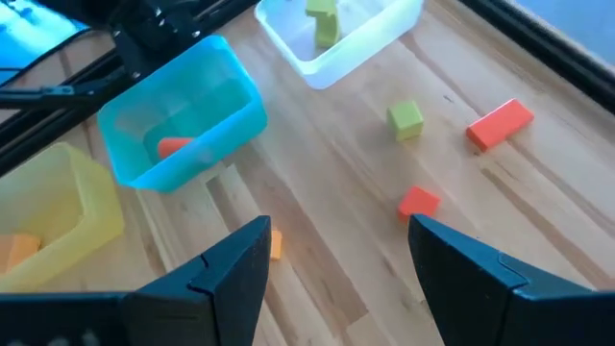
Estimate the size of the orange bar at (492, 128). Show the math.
True span ~ 6.4 cm
Opposite edges: (473, 141), (526, 108)
Span in the image = sqrt((526 - 473)**2 + (141 - 108)**2) = 62 px
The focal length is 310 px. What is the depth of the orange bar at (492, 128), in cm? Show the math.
Distance = focal length * true span / span in the image = 310 * 6.4 / 62 = 32.0 cm
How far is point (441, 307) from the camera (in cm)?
8.4
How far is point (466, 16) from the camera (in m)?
0.397
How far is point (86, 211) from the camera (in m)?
0.342
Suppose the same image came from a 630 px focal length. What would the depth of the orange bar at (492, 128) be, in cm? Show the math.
Distance = focal length * true span / span in the image = 630 * 6.4 / 62 = 65.0 cm
